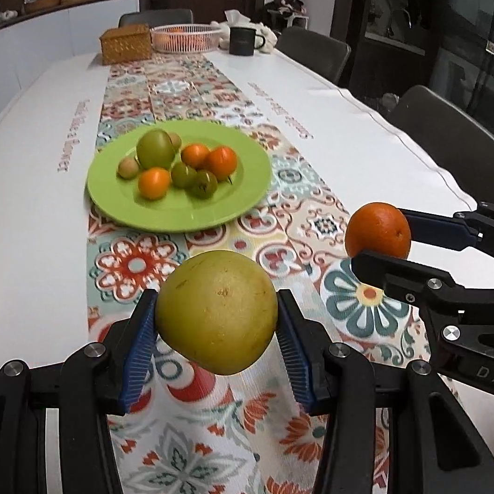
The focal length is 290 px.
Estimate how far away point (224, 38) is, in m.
0.855
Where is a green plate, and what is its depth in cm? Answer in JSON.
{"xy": [243, 195], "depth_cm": 30.3}
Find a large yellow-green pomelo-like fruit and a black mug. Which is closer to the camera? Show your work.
Large yellow-green pomelo-like fruit: at (217, 311), depth ≈ 8.9 cm
Black mug: at (243, 41), depth ≈ 78.4 cm
Compare the depths: 8.9 < 78.4
Closer: large yellow-green pomelo-like fruit
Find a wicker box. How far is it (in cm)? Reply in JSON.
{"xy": [125, 43], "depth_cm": 71.7}
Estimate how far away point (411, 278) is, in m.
0.108
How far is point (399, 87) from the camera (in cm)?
191.8
